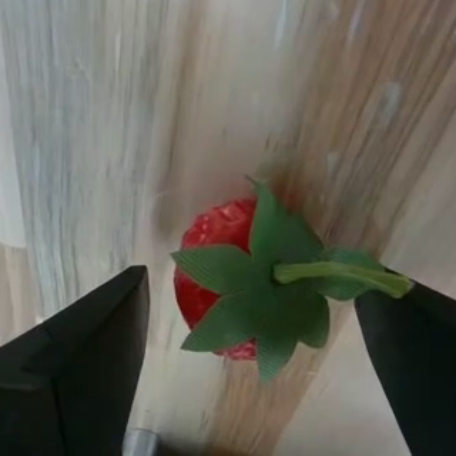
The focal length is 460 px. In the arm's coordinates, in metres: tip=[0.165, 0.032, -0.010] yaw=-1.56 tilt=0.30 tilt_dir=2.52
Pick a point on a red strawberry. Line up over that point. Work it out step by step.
Red strawberry: at (218, 278)
Going straight down, the gripper lands at: (249, 285)
Error right in the image ≈ -0.004 m
Error up in the image ≈ 0.020 m
Image right, in the arm's axes = (cos(yaw), sin(yaw)) = (cos(-1.56), sin(-1.56)) = (0.011, -1.000)
Image up, in the arm's axes = (-sin(yaw), cos(yaw)) = (1.000, 0.011)
Move = error right × image right + error up × image up = -0.004 × (0.011, -1.000) + 0.020 × (1.000, 0.011) = (0.020, 0.004) m
Target = tip + move = (0.165, 0.032) + (0.020, 0.004) = (0.185, 0.036) m
Distance to move = √(0.020² + 0.004²) = 0.02040 m
Already lined up (within 0.02 m)? 0.02040 ≥ 0.02, so no
